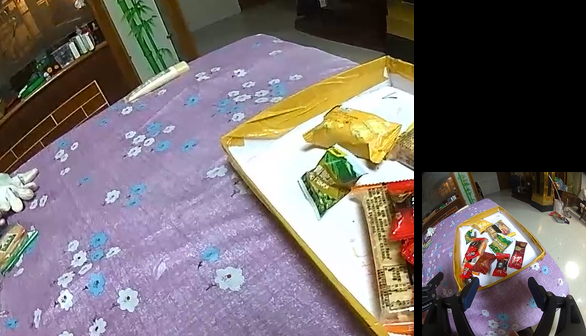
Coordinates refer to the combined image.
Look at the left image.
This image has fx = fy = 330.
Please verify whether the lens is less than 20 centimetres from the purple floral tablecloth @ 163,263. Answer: Nope
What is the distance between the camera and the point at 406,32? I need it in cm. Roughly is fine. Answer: 179 centimetres
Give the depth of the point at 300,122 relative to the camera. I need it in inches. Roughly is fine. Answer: 14 inches
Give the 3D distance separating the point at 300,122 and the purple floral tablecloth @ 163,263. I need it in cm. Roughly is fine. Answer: 21 centimetres
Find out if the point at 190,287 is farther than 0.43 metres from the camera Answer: Nope
